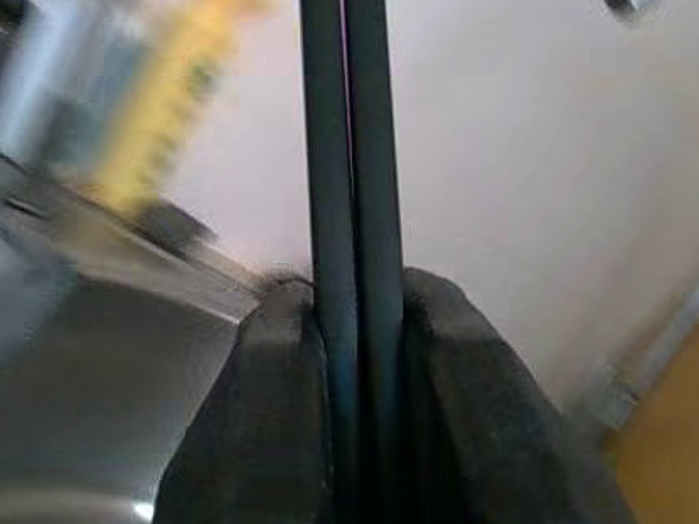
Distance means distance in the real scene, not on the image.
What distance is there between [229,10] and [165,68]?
0.081 meters

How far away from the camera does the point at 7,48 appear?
1.600 feet

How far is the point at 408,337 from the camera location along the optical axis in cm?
8.1

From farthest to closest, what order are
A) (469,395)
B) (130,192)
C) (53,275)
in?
(130,192) → (53,275) → (469,395)

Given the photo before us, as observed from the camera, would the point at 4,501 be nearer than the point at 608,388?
Yes

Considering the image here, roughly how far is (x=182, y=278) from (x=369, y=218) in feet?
1.385

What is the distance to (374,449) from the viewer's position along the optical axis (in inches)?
3.01

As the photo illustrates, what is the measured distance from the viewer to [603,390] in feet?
1.990

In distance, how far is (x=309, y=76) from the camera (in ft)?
0.306

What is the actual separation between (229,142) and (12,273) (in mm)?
263

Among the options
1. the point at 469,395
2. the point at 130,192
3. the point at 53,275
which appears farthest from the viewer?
the point at 130,192

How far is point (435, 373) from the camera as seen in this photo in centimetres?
7.1

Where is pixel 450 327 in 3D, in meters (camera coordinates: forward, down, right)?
(0.078, 0.007, 0.011)

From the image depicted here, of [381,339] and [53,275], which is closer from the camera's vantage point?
[381,339]

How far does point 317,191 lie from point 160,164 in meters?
0.460

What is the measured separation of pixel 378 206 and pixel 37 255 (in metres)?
0.330

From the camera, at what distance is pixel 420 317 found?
0.266 ft

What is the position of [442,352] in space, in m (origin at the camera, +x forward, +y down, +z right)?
(0.073, 0.009, 0.010)

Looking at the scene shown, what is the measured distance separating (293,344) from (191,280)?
1.420 feet

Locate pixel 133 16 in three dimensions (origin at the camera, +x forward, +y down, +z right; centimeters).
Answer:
(50.0, -18.5, -16.2)

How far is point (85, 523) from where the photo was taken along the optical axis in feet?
1.463

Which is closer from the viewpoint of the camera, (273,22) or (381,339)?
(381,339)

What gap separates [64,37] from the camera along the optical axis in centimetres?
48.6
